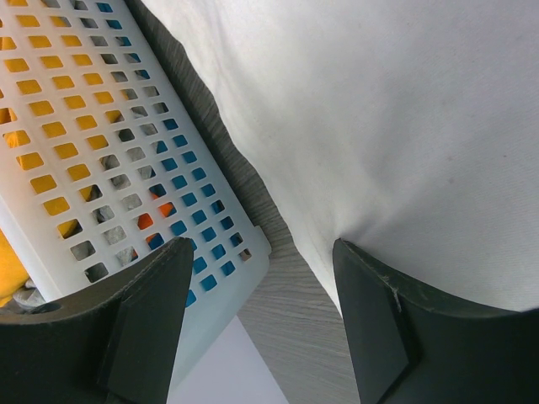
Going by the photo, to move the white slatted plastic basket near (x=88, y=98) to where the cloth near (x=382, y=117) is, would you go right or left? right
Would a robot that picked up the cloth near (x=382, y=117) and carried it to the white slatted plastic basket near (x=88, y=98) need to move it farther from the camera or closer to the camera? farther
